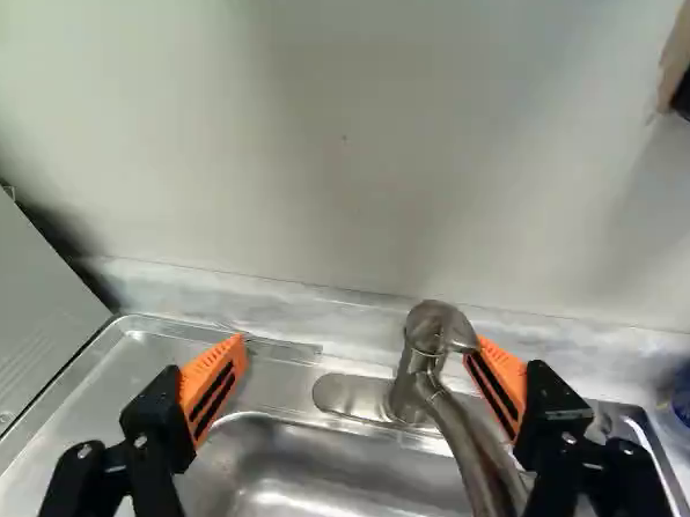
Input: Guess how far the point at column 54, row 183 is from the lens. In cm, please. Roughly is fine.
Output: Around 38cm.
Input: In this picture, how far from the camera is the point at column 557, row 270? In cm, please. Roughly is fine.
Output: The depth is 30cm.
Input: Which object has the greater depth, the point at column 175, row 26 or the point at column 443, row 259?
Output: Looks like the point at column 443, row 259.
